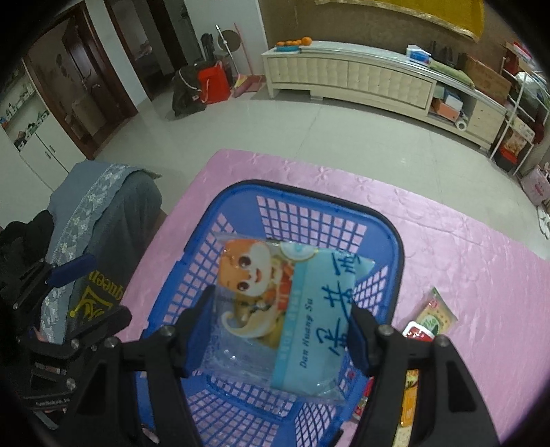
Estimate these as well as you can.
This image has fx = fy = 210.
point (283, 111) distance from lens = 123.1 cm
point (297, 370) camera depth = 8.1 cm
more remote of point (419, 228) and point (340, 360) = point (419, 228)
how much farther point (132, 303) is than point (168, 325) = 21.8 cm
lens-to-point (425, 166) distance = 87.3 cm
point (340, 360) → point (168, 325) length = 7.8 cm
